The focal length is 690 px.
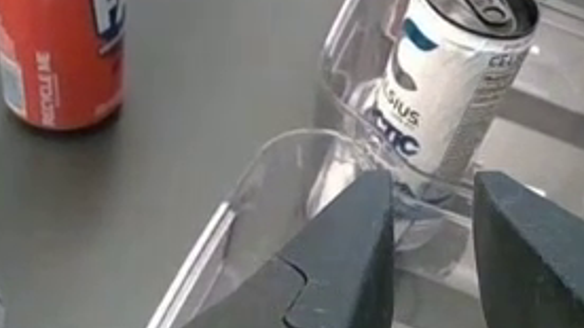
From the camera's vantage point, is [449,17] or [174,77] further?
[174,77]

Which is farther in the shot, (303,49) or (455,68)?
(303,49)

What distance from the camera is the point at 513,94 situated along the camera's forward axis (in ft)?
1.640

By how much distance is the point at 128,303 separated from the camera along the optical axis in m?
0.351

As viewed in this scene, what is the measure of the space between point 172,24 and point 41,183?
0.155 meters

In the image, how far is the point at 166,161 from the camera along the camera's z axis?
411 mm

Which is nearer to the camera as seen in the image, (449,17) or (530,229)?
(530,229)

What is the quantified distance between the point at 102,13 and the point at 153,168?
0.095m

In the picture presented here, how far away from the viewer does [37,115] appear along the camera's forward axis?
15.68 inches

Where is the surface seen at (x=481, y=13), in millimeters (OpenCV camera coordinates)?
(80, -63, 279)

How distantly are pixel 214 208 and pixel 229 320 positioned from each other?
0.333m

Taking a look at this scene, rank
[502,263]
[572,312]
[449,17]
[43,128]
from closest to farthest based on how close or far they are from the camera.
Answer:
[572,312] < [502,263] < [449,17] < [43,128]

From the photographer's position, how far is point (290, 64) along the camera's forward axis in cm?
48.2

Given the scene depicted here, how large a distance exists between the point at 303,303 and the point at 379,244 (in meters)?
0.017

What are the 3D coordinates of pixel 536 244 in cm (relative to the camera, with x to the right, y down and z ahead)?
(2.8, 0.9, 7.6)

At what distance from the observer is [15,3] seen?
1.114 feet

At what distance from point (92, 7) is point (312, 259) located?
0.997 feet

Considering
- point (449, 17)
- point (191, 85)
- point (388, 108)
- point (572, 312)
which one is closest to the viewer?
point (572, 312)

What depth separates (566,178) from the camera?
45.2cm

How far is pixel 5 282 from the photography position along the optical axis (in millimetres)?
350

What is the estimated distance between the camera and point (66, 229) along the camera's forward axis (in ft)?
1.223

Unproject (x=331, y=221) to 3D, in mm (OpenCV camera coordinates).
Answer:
(5, 7, 87)

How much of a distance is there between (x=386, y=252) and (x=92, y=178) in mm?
331
